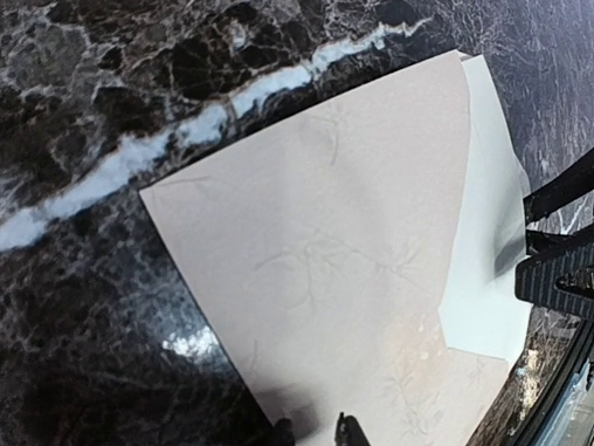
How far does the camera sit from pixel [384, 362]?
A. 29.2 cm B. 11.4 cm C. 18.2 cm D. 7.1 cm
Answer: B
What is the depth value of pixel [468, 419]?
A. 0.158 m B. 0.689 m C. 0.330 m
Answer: A
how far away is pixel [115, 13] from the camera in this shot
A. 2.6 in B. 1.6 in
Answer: A
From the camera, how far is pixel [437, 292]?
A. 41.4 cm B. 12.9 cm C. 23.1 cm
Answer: B
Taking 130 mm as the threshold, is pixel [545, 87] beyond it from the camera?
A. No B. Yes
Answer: B
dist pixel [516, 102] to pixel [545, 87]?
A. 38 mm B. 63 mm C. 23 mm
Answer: B
